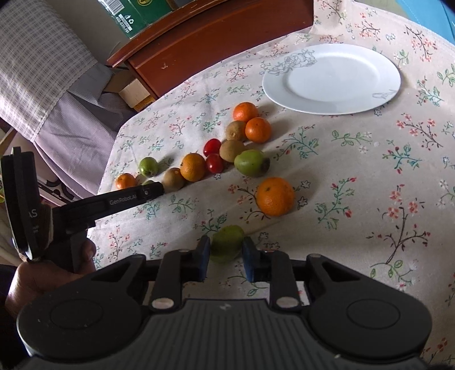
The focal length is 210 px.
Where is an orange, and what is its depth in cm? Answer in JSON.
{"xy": [275, 196], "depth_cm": 16.8}
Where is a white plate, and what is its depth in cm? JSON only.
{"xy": [331, 77], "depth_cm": 24.4}
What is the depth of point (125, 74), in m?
0.68
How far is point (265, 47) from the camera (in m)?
0.37
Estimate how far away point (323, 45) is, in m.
0.28
